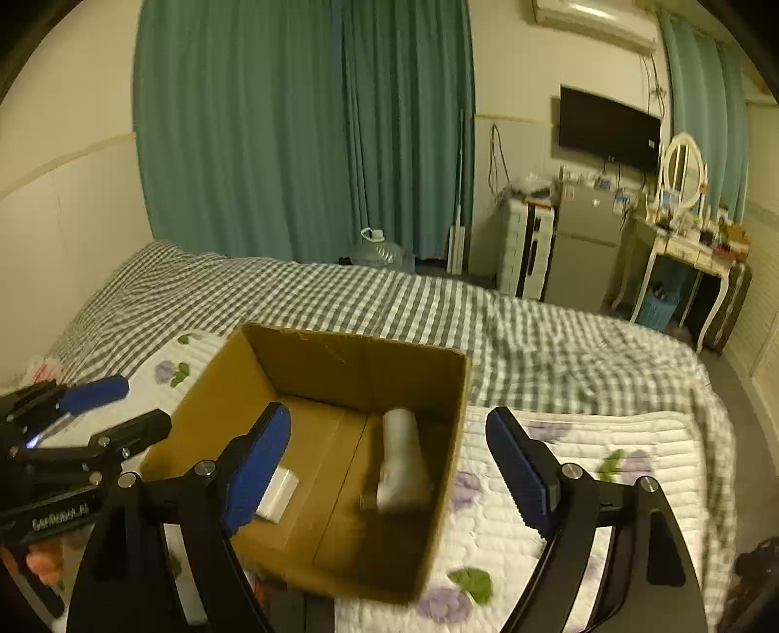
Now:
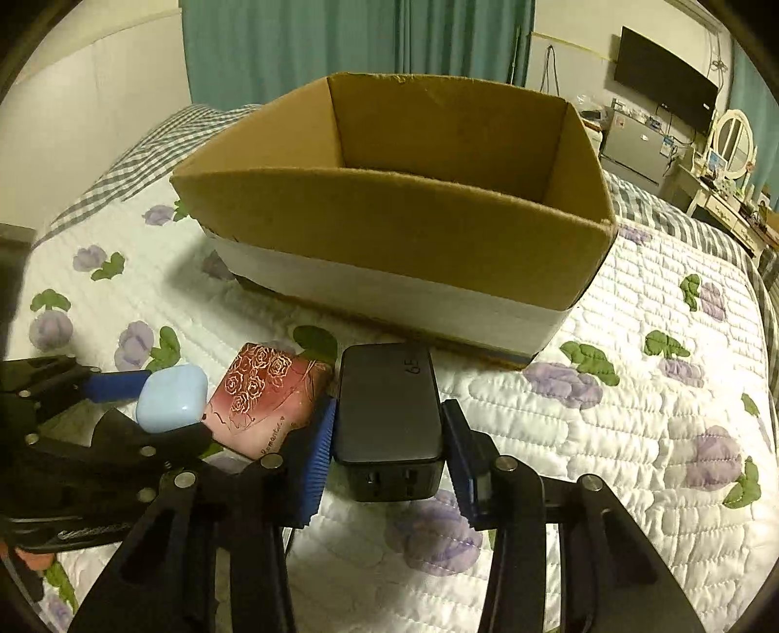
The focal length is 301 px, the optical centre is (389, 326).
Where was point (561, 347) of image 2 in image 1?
[449, 574]
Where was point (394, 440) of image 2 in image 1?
out of view
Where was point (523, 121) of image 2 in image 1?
[420, 370]
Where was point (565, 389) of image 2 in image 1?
[441, 610]
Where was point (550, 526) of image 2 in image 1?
out of view
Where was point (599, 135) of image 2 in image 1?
[551, 213]
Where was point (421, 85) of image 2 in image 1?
[320, 342]
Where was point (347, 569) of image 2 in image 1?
out of view
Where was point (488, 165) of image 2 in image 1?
[396, 402]
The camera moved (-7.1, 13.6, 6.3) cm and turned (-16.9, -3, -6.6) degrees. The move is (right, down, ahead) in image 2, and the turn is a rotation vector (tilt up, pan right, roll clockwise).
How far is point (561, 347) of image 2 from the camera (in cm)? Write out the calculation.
Same point in image 1: (449, 574)
Lens distortion: too large to triangulate
Depth ≈ 17.2 cm
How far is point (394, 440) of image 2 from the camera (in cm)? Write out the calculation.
Same point in image 1: out of view, so can't triangulate
Depth ≈ 10.3 cm
